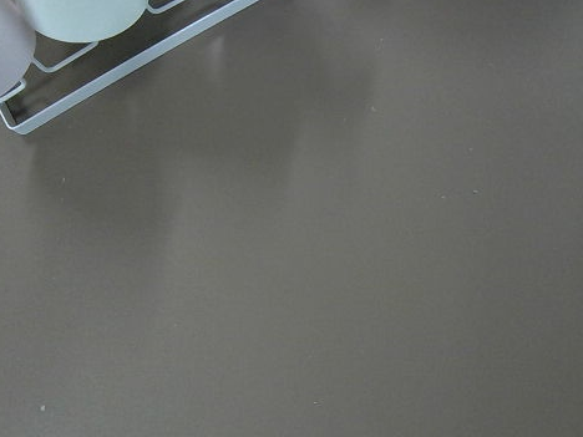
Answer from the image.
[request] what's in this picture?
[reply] A mostly bare grey-brown surface with part of a light metal rack holding pale rounded items in the top left corner.
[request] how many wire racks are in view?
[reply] There is one wire rack.
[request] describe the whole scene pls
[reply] Most of the view is a plain dark grey-brown surface with a few tiny light specks and some soft shadows. In the top left corner, part of a light-coloured metal rack holds a pale green rounded item and a greyish one, both cut off by the edge of the photo.
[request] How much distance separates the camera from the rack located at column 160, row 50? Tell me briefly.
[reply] About 42.3 centimeters from the camera.
